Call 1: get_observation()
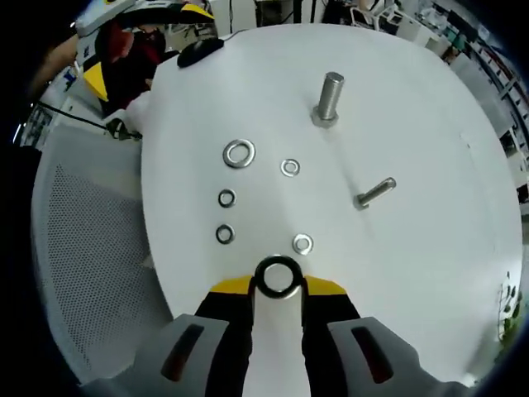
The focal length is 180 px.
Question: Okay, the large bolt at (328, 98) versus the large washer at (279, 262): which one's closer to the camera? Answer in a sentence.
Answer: Comparing how far the large bolt at (328, 98) and the large washer at (279, 262) are from the camera, the nearer is the large washer.

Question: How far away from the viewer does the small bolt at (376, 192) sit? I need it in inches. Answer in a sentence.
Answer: The small bolt at (376, 192) is at a depth of 5.0 inches.

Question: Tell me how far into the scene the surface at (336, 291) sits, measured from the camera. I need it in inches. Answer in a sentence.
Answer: In this image, the depth of the surface at (336, 291) is roughly 3.3 inches.

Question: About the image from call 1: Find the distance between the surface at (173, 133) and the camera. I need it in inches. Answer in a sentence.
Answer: The z-distance from the camera to the surface at (173, 133) is 8.0 inches.

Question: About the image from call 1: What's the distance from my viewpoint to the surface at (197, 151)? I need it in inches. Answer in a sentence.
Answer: From where the picture was taken, the surface at (197, 151) is about 7.5 inches away.

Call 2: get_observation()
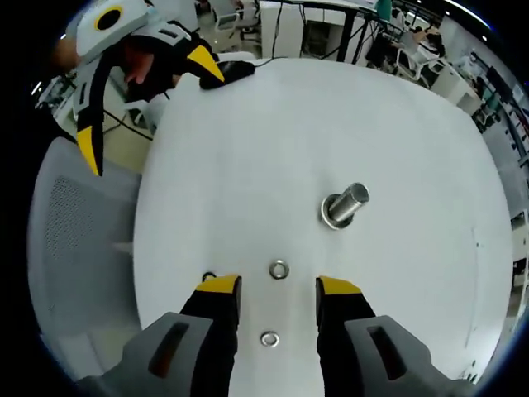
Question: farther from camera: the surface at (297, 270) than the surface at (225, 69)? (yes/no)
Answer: no

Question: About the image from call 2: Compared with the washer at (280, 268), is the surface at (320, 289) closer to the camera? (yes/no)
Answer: yes

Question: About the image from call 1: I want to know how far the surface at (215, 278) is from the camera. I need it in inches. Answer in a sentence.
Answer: From where the picture was taken, the surface at (215, 278) is about 6.1 inches away.

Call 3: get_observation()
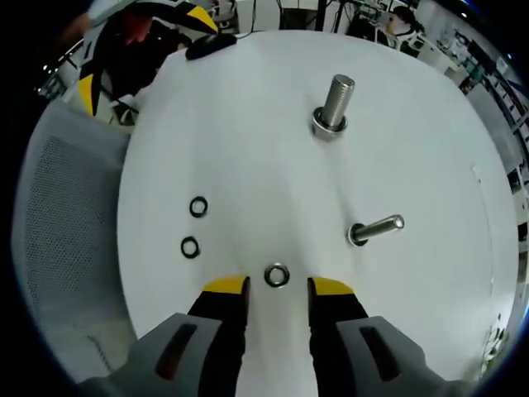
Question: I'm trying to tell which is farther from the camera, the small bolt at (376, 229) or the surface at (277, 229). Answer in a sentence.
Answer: Ranking the small bolt at (376, 229) and the surface at (277, 229) by depth, the farther comes out as the surface at (277, 229).

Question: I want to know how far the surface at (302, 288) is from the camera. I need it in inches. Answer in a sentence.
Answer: The z-distance from the camera to the surface at (302, 288) is 4.8 inches.

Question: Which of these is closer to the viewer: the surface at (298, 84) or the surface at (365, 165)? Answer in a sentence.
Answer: Of the surface at (298, 84) and the surface at (365, 165), the one in front from the camera's view is the surface at (365, 165).

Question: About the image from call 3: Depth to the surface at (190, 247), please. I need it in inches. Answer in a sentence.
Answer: The camera is separated from the surface at (190, 247) by 5.3 inches.

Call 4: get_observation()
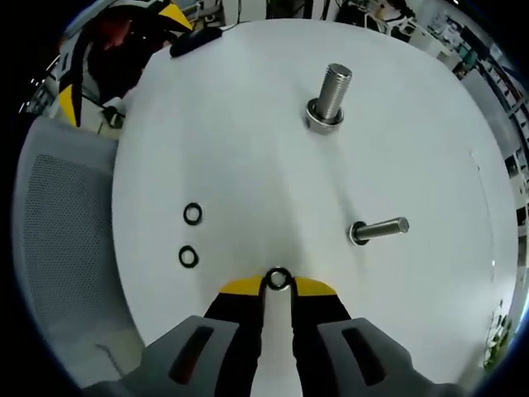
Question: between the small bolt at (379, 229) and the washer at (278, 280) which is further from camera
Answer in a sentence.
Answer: Out of the small bolt at (379, 229) and the washer at (278, 280), the one further from the camera is the washer.

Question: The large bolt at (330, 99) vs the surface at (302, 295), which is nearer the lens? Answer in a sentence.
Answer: Comparing the large bolt at (330, 99) with the surface at (302, 295), the nearer to the camera is the surface at (302, 295).

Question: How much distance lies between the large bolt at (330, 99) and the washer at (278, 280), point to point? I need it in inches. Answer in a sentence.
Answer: The straight-line distance between the large bolt at (330, 99) and the washer at (278, 280) is 5.7 inches.

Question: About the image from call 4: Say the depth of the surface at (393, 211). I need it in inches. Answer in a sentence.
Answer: The distance from the camera to the surface at (393, 211) is 5.2 inches.

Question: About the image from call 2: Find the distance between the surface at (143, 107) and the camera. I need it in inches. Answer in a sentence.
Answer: By my estimate, the surface at (143, 107) is 20.3 inches from the camera.

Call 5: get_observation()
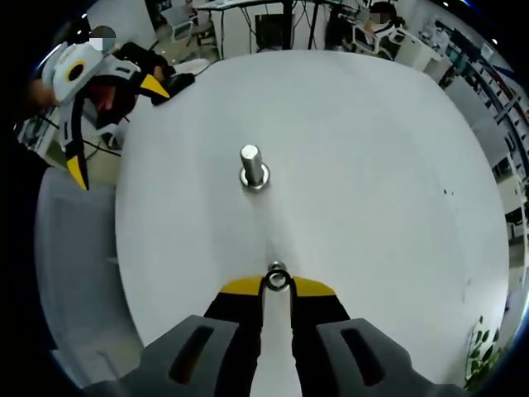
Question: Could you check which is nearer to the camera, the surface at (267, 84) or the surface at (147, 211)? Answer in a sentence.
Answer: Out of the surface at (267, 84) and the surface at (147, 211), closest to the camera is the surface at (147, 211).

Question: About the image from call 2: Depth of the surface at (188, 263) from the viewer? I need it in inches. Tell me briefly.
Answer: The surface at (188, 263) sits 6.5 inches from the camera.

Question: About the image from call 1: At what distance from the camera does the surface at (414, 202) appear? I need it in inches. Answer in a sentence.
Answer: From the lens, the surface at (414, 202) is about 6.2 inches away.

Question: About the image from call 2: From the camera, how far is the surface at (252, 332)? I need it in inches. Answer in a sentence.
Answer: Measured from the camera, the surface at (252, 332) is 5.5 inches away.

